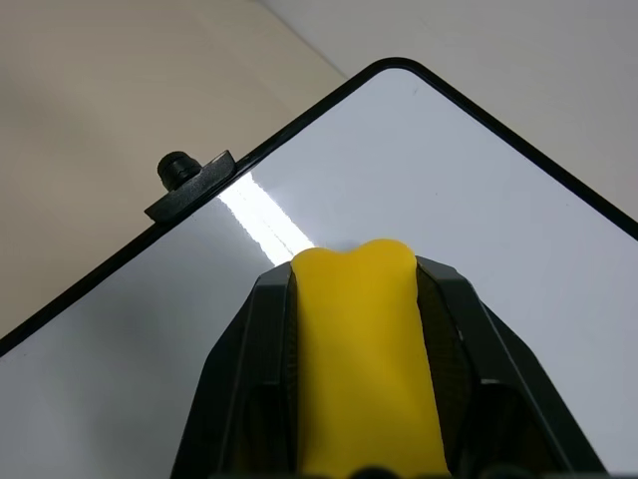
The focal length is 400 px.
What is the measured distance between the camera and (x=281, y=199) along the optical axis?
0.411 ft

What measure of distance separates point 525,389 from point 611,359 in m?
0.064

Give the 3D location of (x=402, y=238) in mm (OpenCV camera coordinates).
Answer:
(27, 0, 119)

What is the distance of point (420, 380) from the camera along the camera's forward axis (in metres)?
0.082

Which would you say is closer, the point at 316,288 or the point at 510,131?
the point at 316,288

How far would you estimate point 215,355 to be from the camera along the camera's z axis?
6.8cm

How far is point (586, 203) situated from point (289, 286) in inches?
3.82

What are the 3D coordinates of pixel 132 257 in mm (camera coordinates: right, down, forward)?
(-55, 6, 119)

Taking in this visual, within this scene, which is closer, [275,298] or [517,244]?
[275,298]

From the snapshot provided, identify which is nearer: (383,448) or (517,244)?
(383,448)

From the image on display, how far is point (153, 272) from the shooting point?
11.7 cm

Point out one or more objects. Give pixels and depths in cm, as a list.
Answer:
- eraser (364,360): 8.4 cm

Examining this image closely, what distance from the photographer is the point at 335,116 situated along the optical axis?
5.32 inches

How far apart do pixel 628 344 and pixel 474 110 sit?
0.273 ft

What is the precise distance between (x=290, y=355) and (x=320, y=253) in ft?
0.100

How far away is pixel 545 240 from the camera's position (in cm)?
11.6

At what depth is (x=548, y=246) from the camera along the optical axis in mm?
115

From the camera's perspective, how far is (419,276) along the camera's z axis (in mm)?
92
